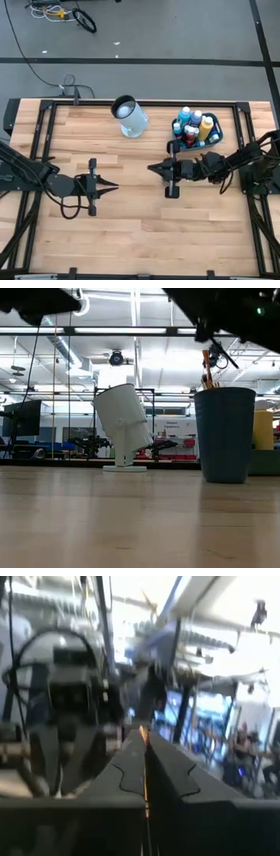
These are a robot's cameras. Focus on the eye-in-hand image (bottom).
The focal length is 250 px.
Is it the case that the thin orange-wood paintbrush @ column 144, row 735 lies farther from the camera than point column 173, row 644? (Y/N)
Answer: N
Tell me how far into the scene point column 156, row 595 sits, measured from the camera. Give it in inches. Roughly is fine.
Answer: Approx. 158 in
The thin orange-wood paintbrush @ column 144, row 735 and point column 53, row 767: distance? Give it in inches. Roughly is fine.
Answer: Approx. 6 in
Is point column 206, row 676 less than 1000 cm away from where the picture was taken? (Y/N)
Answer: Y
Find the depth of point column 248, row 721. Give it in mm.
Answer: Approx. 4955 mm
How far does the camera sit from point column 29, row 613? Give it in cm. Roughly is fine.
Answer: Approx. 448 cm
